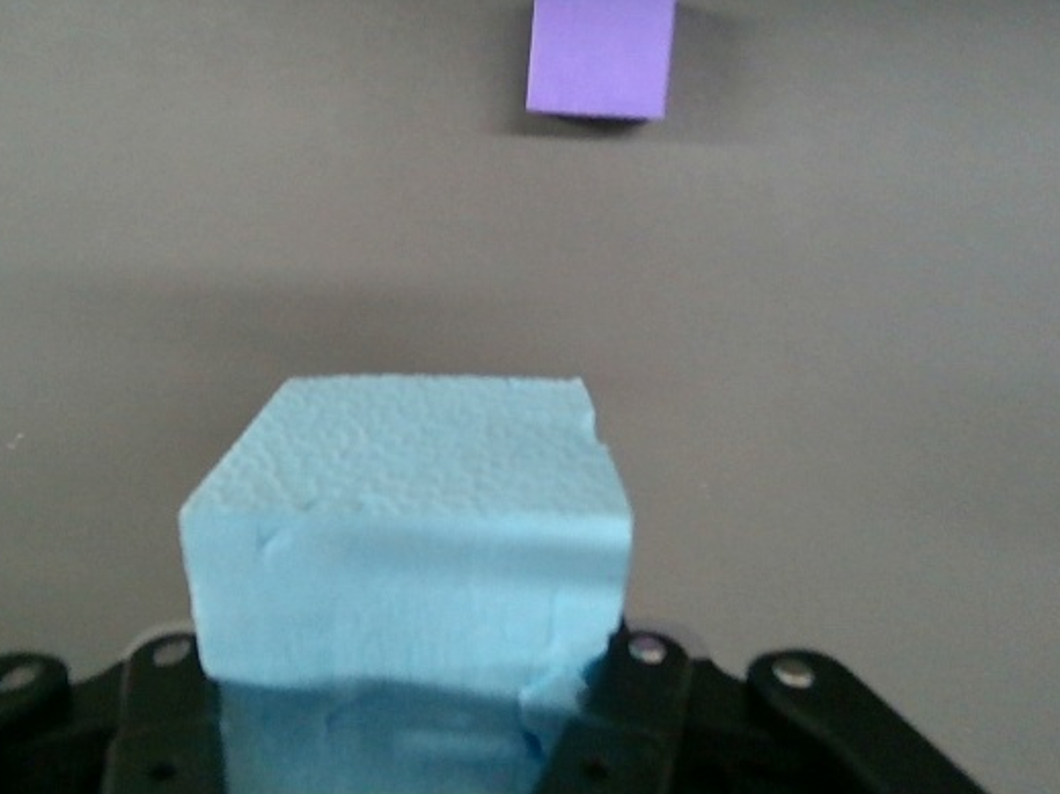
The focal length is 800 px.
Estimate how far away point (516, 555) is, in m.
0.10
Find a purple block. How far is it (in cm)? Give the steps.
Location: (604, 25)
Edges: (533, 38), (670, 49)
Apparent size = √((670 − 533)² + (49 − 38)²) = 137 px
Physical size ≈ 5.9 cm
Depth = focal length × physical size ÷ apparent size = 800 × 5.9 ÷ 137 = 34.5 cm
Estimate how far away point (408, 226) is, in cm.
43.2
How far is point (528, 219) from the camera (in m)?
0.42
